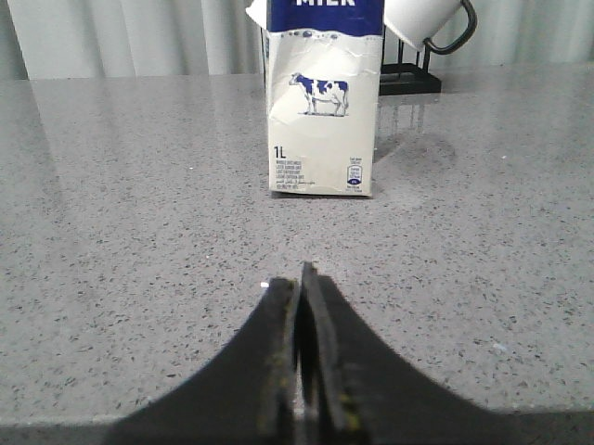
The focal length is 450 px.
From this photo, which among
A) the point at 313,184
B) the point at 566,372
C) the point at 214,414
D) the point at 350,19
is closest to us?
the point at 214,414

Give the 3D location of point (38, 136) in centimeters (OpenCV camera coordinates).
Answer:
(-27.3, -6.9, 48.3)

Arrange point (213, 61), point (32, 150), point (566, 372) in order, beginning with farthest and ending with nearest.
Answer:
point (213, 61)
point (32, 150)
point (566, 372)

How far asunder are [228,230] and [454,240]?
13.9 centimetres

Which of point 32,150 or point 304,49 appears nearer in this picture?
point 304,49

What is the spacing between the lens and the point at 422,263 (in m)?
0.253

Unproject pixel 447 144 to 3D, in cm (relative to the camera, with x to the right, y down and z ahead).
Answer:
(13.8, -5.3, 42.1)

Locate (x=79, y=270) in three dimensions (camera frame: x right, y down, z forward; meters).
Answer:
(-0.123, 0.039, 0.259)

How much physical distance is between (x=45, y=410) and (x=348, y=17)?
0.247 m

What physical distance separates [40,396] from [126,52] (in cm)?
65.8

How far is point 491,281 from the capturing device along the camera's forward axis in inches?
9.29

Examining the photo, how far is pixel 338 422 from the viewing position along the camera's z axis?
64 mm

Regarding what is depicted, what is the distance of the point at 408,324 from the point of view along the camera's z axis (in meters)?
0.210

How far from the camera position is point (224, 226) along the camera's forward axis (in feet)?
0.977

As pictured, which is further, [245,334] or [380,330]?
[380,330]

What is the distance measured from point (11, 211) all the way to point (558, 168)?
412mm

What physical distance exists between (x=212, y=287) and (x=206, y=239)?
0.166 feet

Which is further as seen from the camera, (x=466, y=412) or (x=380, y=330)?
(x=380, y=330)

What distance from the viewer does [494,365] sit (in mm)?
187

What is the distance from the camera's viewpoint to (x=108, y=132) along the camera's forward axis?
48.9 centimetres

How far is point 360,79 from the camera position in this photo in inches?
11.21

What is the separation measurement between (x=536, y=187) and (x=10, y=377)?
0.336 m

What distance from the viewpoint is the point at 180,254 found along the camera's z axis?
0.270m
